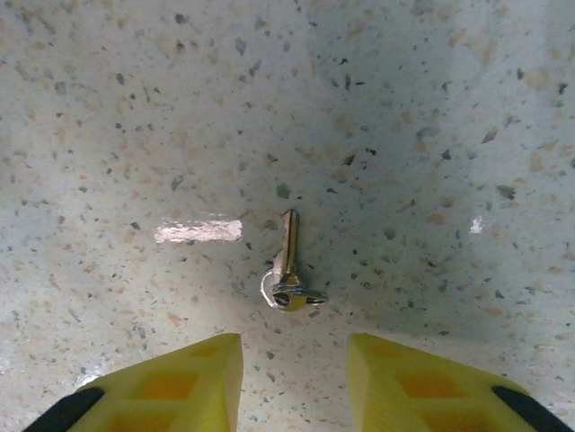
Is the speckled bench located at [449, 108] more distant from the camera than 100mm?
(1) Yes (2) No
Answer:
(2)
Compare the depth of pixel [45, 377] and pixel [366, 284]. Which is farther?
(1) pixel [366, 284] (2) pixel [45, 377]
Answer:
(2)
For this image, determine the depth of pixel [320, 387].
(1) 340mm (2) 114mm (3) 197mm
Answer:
(2)
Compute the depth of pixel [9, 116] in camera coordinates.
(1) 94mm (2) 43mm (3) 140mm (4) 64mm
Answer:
(1)
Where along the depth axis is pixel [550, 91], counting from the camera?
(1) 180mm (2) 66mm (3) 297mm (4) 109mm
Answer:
(2)
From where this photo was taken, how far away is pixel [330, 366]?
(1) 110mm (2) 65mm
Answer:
(1)
